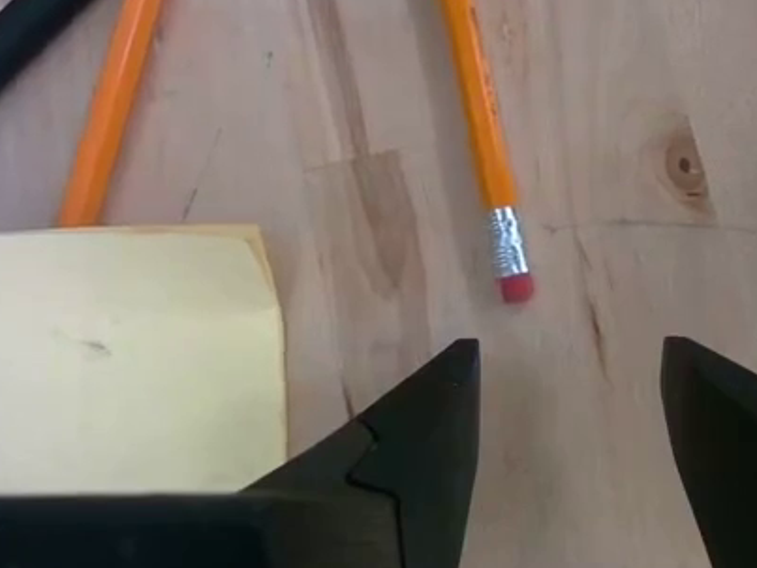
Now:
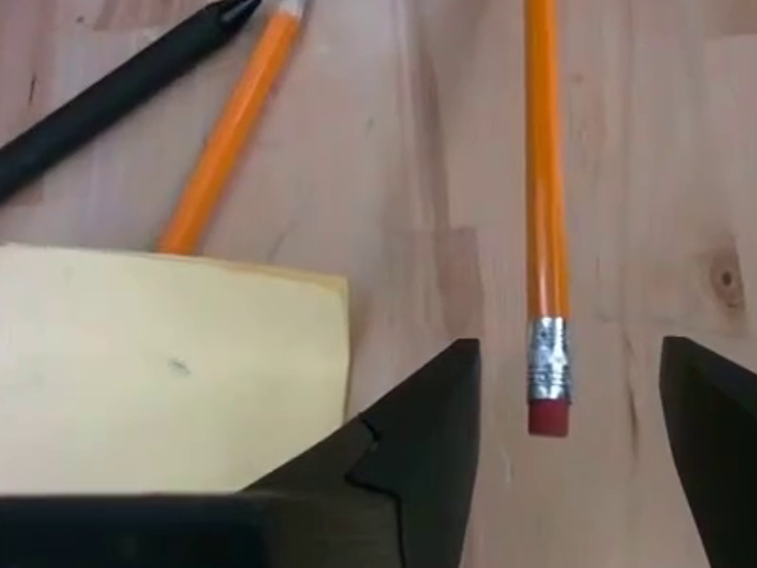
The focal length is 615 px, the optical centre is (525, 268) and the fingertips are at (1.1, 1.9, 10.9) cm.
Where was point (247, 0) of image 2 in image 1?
out of view
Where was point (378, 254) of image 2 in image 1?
[298, 193]
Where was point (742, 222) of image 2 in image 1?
[695, 101]
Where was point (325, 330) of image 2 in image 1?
[247, 283]
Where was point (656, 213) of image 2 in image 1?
[597, 104]
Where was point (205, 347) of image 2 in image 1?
[120, 321]
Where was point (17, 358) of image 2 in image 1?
out of view
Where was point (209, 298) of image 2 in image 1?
[113, 268]
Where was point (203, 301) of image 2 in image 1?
[107, 271]
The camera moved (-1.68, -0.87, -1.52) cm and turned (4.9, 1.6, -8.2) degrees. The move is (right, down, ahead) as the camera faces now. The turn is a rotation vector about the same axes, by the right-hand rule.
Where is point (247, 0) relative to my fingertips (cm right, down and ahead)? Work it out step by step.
Match in image 1: out of view, so can't triangulate
Depth by eye ~ 16.3 cm
Right of the camera ~ -7.5 cm
Down from the camera ~ -7.2 cm
From the fingertips = (right, down, depth) - fingertips = (-7.5, -7.2, 16.3) - (1.1, 1.9, 10.9) = (-8.6, -9.1, 5.4) cm
Between the fingers? no
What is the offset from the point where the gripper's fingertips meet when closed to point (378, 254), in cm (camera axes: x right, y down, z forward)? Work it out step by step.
Match in image 1: (298, 193)
Lens distortion: small
With the camera's turn undone = (298, 193) rotated by (-4.9, -1.6, 8.2) degrees = (290, 212)
Shift in x = 290 - 378 = -88 px
Pixels from centre = 290 - 525 = -235 px
Depth = (focal length * move right - pixels from centre * move ahead) / shift = (615 * (-1.68) - (-235) * (-1.52)) / (-88) = (-1033.2 - 357.2) / (-88) = -1390.4 / (-88) = 15.8 cm
Right of the camera = (x - centre x) * depth / focal length = (378 - 525) * 15.8 / 615 = -3.8 cm
Down from the camera = (y - centre y) * depth / focal length = (254 - 268) * 15.8 / 615 = -0.4 cm
From the fingertips = (right, down, depth) - fingertips = (-3.8, -0.4, 15.8) - (1.1, 1.9, 10.9) = (-4.9, -2.3, 4.9) cm
Between the fingers? no
